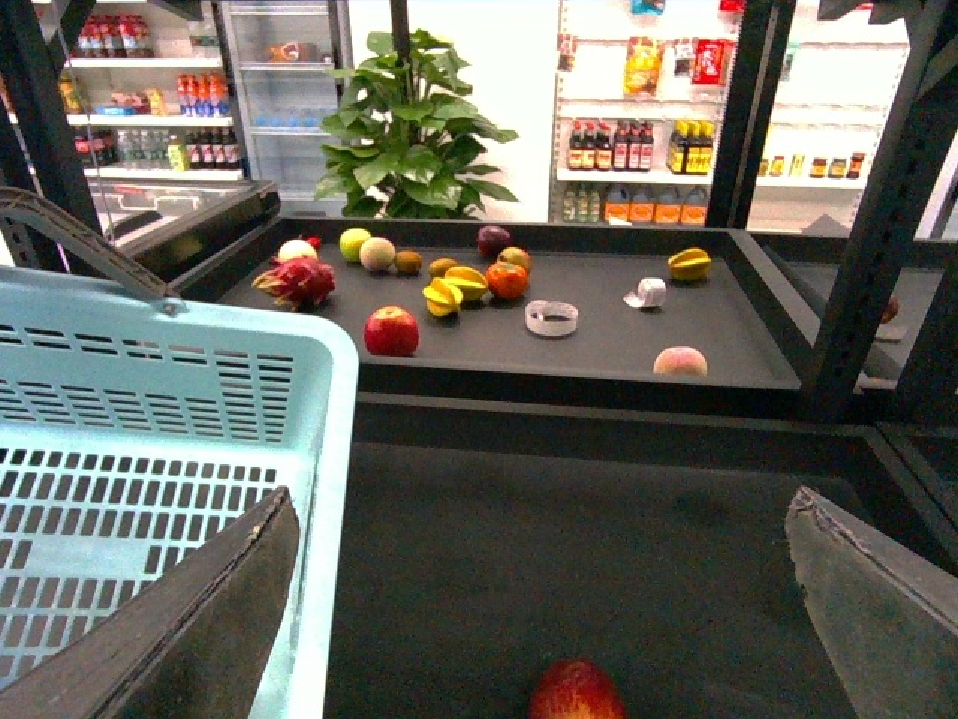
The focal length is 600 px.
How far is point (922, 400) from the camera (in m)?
0.80
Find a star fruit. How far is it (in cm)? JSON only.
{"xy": [690, 264], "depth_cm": 136.2}
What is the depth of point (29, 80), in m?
0.72
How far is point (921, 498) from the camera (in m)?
0.68
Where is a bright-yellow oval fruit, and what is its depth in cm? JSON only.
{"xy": [463, 280], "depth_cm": 124.3}
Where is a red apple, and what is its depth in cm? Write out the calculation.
Pixel: (389, 330)
Opposite edges: (364, 330), (419, 330)
Apparent size = 419 - 364 = 55 px
True size ~ 9.6 cm
Distance = focal length * true size / apparent size = 600 * 9.6 / 55 = 104.7 cm
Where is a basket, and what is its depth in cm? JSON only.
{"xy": [150, 451], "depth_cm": 50.2}
